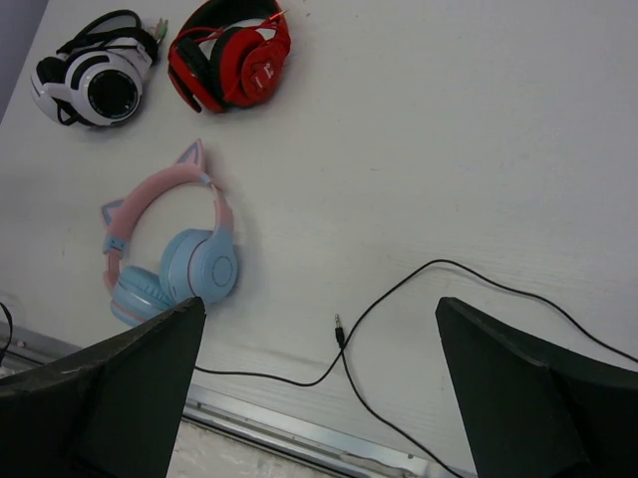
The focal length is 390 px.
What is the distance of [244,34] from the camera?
1.441ft

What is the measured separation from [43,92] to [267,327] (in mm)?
436

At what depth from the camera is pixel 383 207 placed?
1.360 ft

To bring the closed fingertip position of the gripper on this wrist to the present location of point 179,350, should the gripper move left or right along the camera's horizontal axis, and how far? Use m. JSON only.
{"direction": "left", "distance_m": 0.044}

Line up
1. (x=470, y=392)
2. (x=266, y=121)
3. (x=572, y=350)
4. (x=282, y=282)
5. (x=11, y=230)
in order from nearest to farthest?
(x=470, y=392) < (x=572, y=350) < (x=282, y=282) < (x=266, y=121) < (x=11, y=230)

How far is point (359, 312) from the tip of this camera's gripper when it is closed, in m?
0.254

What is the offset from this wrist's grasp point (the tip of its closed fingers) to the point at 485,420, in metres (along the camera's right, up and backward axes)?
(0.046, -0.026, 0.043)

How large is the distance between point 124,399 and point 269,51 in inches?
17.50

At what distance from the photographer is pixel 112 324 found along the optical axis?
0.496 meters

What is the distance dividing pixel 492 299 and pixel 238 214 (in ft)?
0.967

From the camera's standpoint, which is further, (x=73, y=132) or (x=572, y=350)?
(x=73, y=132)

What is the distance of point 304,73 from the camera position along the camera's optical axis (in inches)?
19.41

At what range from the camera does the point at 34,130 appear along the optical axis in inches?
25.59

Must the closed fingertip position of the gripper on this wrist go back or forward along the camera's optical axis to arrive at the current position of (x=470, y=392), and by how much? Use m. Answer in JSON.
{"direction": "back", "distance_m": 0.032}

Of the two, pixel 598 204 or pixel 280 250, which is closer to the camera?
pixel 598 204

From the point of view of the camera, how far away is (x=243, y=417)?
40.9 centimetres

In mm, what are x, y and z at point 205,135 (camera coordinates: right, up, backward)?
(-158, 142, -522)

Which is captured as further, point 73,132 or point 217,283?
point 73,132

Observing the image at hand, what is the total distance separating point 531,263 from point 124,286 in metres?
0.403

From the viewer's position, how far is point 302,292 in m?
0.421

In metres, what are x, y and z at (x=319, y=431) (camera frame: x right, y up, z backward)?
(-0.004, -0.185, -0.380)

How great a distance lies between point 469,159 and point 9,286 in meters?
0.659

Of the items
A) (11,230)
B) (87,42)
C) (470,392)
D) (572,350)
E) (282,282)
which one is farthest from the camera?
(11,230)

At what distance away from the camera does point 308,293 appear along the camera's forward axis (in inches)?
16.49

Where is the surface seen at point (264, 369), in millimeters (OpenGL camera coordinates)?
(-63, -136, -413)

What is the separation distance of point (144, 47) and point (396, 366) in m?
0.543

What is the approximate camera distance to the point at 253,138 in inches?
19.44
